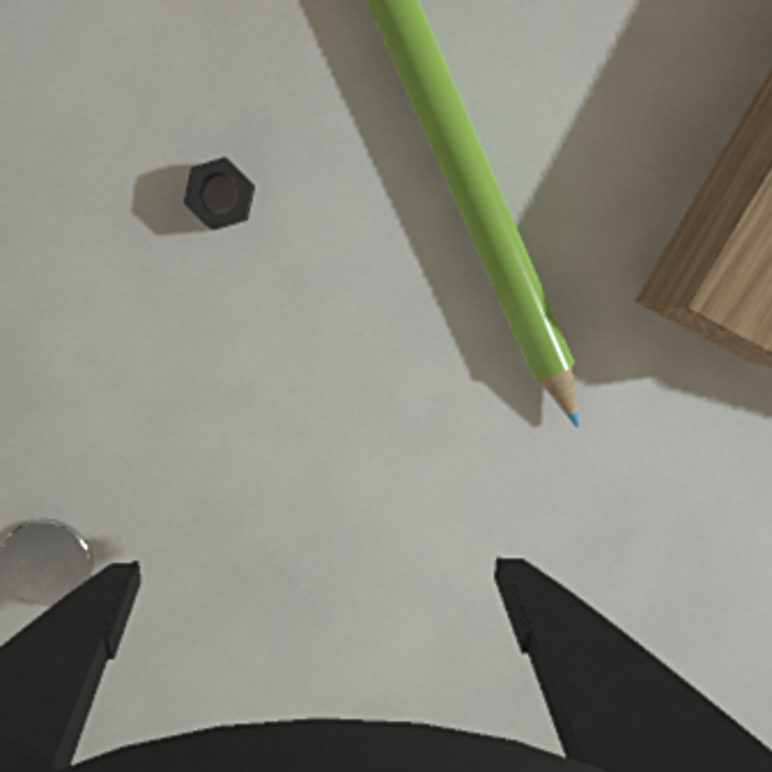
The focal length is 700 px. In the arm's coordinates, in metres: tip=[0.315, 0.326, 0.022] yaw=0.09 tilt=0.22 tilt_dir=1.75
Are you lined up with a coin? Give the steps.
Coin: at (44, 561)
Spot straight below the gripper: (321, 484)
Error right in the image ≈ -0.065 m
Error up in the image ≈ -0.018 m
Image right, in the arm's axes = (cos(yaw), sin(yaw)) = (cos(0.09), sin(0.09)) = (0.996, 0.090)
Image up, in the arm's axes = (-sin(yaw), cos(yaw)) = (-0.090, 0.996)
Move = error right * image right + error up * image up = -0.065 * (0.996, 0.090) + (-0.018) * (-0.090, 0.996) = (-0.063, -0.024) m
Goal = tip + move = (0.315, 0.326) + (-0.063, -0.024) = (0.252, 0.302) m
Length of the move = sqrt((-0.063)^2 + (-0.024)^2) = 0.067 m
Lined up (within 0.02 m)? 0.067 >= 0.02, so no
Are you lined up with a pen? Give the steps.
Pen: at (442, 113)
Spot straight below the gripper: (321, 484)
Error right in the image ≈ 0.024 m
Error up in the image ≈ 0.079 m
Image right, in the arm's axes = (cos(yaw), sin(yaw)) = (cos(0.09), sin(0.09)) = (0.996, 0.090)
Image up, in the arm's axes = (-sin(yaw), cos(yaw)) = (-0.090, 0.996)
Move = error right * image right + error up * image up = 0.024 * (0.996, 0.090) + 0.079 * (-0.090, 0.996) = (0.017, 0.081) m
Goal = tip + move = (0.315, 0.326) + (0.017, 0.081) = (0.332, 0.407) m
Length of the move = sqrt(0.017^2 + 0.081^2) = 0.083 m
Lined up (within 0.02 m)? 0.083 >= 0.02, so no
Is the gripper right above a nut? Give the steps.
Nut: at (198, 187)
Spot straight below the gripper: (321, 484)
Error right in the image ≈ -0.025 m
Error up in the image ≈ 0.066 m
Image right, in the arm's axes = (cos(yaw), sin(yaw)) = (cos(0.09), sin(0.09)) = (0.996, 0.090)
Image up, in the arm's axes = (-sin(yaw), cos(yaw)) = (-0.090, 0.996)
Move = error right * image right + error up * image up = -0.025 * (0.996, 0.090) + 0.066 * (-0.090, 0.996) = (-0.031, 0.063) m
Goal = tip + move = (0.315, 0.326) + (-0.031, 0.063) = (0.284, 0.389) m
Length of the move = sqrt((-0.031)^2 + 0.063^2) = 0.070 m
Lined up (within 0.02 m)? 0.070 >= 0.02, so no
